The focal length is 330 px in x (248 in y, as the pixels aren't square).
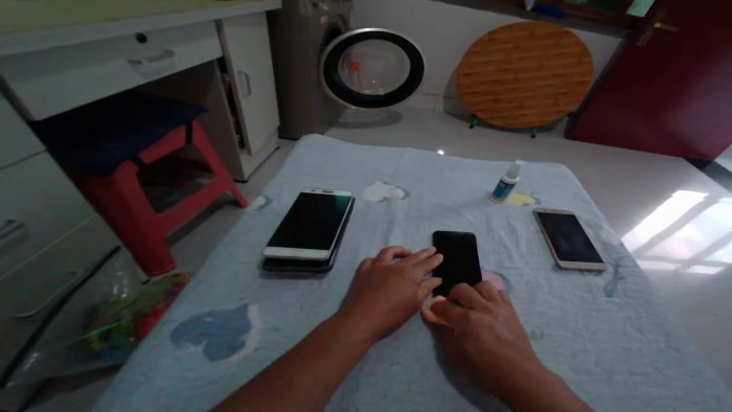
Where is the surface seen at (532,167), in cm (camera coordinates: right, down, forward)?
(37.3, -10.8, 67.1)

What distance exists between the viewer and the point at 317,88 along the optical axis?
4.518 ft

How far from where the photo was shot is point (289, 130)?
1.519 m

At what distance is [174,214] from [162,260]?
166mm

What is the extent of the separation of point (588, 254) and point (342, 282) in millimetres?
366

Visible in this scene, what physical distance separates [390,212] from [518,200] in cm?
24.7

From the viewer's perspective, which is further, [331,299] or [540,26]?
[540,26]

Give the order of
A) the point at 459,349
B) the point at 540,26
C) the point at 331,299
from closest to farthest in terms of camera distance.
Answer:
the point at 459,349, the point at 331,299, the point at 540,26

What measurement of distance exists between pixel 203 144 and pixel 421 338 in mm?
884

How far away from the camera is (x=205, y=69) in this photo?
0.929 m

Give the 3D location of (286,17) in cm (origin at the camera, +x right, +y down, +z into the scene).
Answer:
(-29.2, -88.7, 112.2)

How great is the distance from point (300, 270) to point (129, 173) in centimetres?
63.7

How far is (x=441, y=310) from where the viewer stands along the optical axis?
1.221 feet

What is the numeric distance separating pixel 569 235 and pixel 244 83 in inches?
41.31

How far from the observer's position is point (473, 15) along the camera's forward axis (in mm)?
1502

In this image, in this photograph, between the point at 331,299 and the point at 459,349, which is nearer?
the point at 459,349

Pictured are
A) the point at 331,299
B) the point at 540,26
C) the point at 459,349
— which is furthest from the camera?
the point at 540,26

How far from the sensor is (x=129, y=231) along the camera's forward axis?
36.11 inches

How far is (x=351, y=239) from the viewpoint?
0.488 meters

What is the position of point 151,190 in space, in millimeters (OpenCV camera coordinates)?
(-699, -90, 1320)

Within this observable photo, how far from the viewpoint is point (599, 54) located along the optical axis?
144.7 centimetres

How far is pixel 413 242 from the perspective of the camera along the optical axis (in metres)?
0.486
